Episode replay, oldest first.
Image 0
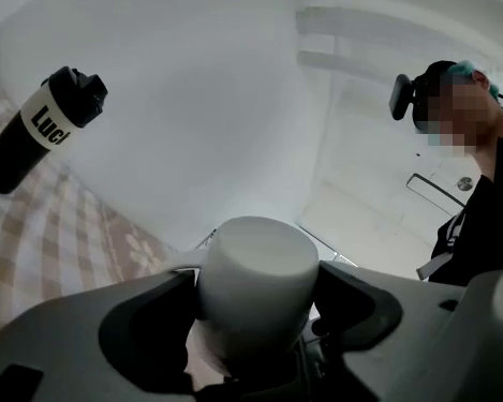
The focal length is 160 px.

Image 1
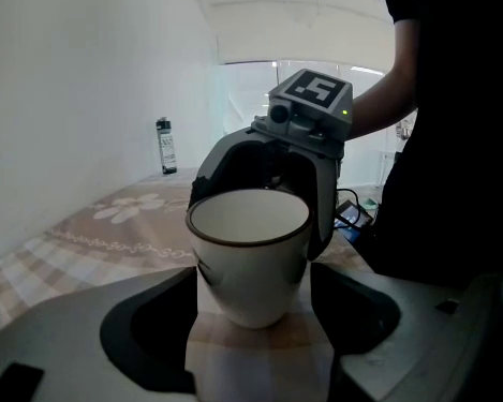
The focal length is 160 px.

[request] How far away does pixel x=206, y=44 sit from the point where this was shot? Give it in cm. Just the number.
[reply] 119.4
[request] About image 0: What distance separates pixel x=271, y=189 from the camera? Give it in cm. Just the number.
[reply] 129.9
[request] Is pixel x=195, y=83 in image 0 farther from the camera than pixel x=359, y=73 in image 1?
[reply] No
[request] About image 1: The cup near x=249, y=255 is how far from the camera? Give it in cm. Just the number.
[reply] 6.9
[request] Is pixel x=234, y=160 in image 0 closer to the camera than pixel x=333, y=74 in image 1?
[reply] Yes
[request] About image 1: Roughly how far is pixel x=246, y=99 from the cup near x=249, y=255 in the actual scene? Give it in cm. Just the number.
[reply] 284.4
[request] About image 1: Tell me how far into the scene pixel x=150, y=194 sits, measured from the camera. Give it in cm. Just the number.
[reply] 43.1
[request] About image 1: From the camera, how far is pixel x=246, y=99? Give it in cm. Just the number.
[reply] 234.8
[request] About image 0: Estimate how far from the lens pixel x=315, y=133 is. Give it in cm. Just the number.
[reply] 136.8
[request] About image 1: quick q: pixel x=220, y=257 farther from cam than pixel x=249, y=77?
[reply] No
